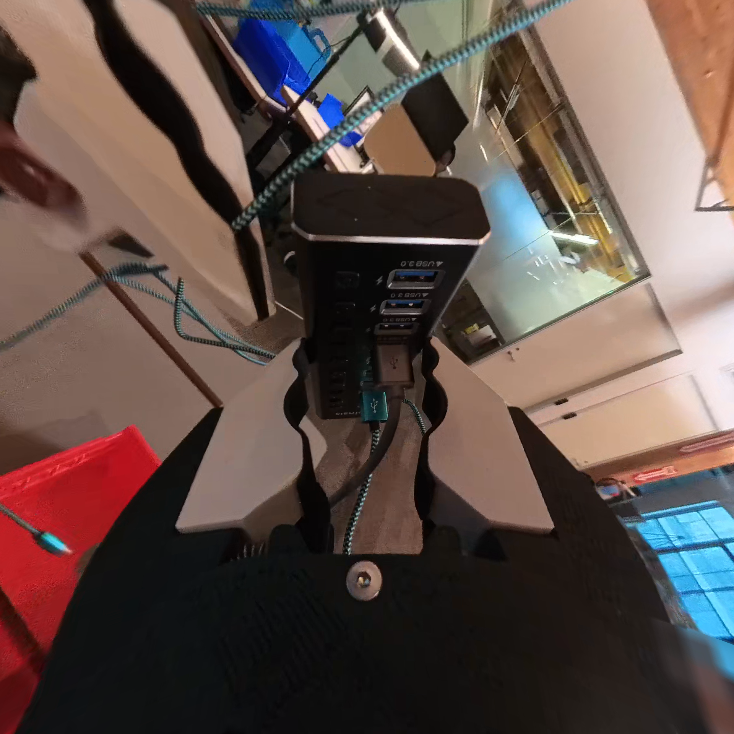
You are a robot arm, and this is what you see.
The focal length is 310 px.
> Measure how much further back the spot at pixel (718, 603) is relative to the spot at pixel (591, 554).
From the viewpoint, the spot at pixel (718, 603) is farther than the spot at pixel (591, 554) by approximately 137.5 inches.
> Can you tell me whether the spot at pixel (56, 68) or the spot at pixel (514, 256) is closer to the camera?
Of the spot at pixel (56, 68) and the spot at pixel (514, 256), the camera is closer to the spot at pixel (56, 68).
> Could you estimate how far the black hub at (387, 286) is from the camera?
The black hub at (387, 286) is at a depth of 3.5 inches.
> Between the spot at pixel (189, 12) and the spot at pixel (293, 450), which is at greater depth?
Of the pair the spot at pixel (189, 12) and the spot at pixel (293, 450), the one farther out is the spot at pixel (189, 12).
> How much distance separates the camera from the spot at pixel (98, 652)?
The spot at pixel (98, 652) lies at roughly 1.8 inches from the camera.
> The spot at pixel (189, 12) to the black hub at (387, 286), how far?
The 3D distance between the spot at pixel (189, 12) and the black hub at (387, 286) comes to 4.8 inches.
